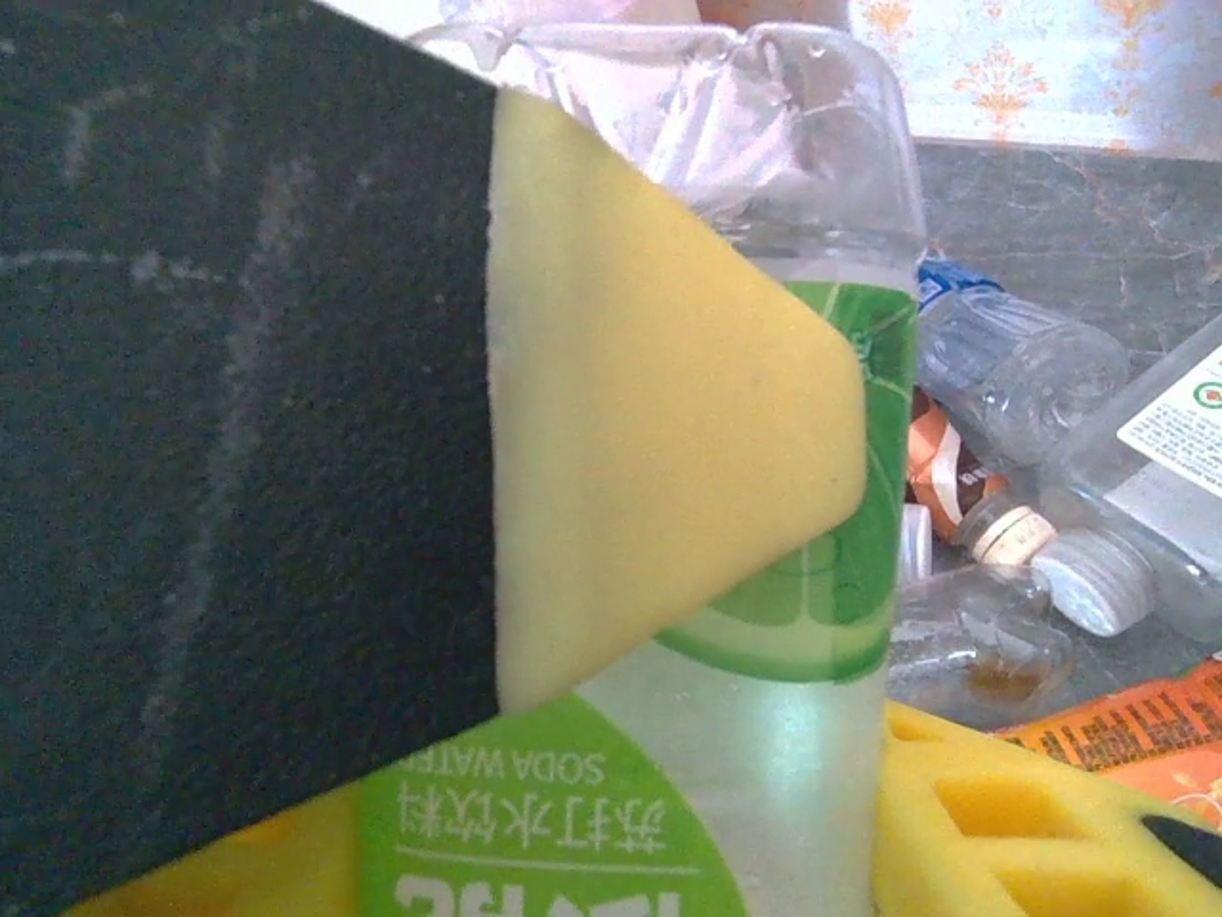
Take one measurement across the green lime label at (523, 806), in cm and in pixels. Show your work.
Real size ≈ 2.6 cm
Opposite edges: (361, 806), (688, 806)
Size in the image = 688 − 361 = 327 px
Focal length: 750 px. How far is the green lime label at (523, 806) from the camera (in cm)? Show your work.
Depth = focal length × real size / size in the image = 750 × 2.6 / 327 = 6.0 cm
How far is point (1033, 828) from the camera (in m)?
0.066
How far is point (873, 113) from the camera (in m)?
0.066
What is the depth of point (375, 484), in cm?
4.3
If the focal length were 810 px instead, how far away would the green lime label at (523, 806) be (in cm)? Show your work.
Depth = focal length × real size / size in the image = 810 × 2.6 / 327 = 6.4 cm
